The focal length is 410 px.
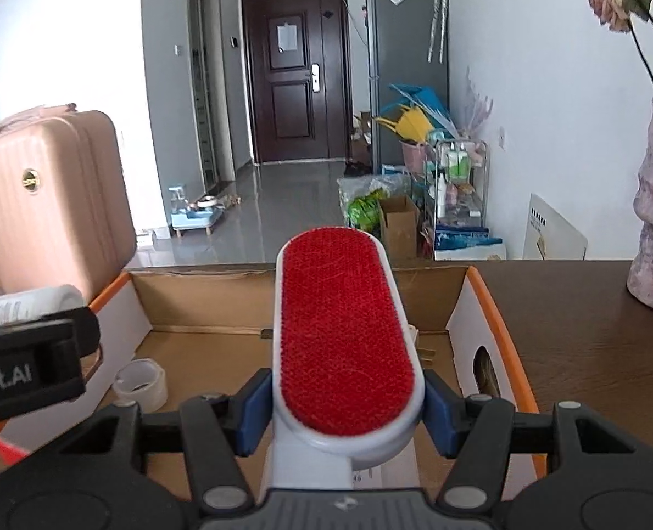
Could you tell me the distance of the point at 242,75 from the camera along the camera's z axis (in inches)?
166.30

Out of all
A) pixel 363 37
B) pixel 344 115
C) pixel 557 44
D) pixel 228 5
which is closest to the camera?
pixel 557 44

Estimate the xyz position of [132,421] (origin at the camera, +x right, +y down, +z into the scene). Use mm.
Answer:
(-42, 33, 76)

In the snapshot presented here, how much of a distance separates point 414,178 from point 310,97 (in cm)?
245.2

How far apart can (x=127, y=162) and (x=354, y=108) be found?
8.789 feet

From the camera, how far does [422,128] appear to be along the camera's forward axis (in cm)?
234.4

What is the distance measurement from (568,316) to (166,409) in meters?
0.40

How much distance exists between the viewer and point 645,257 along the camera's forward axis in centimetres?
37.2

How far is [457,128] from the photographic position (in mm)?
2393

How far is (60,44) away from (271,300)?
304.9 centimetres

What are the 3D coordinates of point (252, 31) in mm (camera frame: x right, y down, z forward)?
(-859, -2633, 4021)

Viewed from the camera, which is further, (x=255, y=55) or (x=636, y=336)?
(x=255, y=55)

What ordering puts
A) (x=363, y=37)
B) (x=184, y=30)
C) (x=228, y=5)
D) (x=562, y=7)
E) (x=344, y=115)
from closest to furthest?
1. (x=562, y=7)
2. (x=184, y=30)
3. (x=228, y=5)
4. (x=363, y=37)
5. (x=344, y=115)

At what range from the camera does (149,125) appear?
2437 millimetres

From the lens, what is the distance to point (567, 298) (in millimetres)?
406

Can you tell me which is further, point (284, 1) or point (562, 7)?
point (284, 1)

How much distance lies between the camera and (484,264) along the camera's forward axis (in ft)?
1.61

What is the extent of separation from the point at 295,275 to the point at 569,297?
0.38m

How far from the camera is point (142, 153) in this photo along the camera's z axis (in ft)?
8.29

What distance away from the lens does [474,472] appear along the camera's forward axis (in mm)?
62

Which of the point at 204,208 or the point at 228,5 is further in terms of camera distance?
the point at 228,5

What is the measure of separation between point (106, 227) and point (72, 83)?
270.3 centimetres

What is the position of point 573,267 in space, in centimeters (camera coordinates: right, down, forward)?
(32.5, 0.0, 47.0)
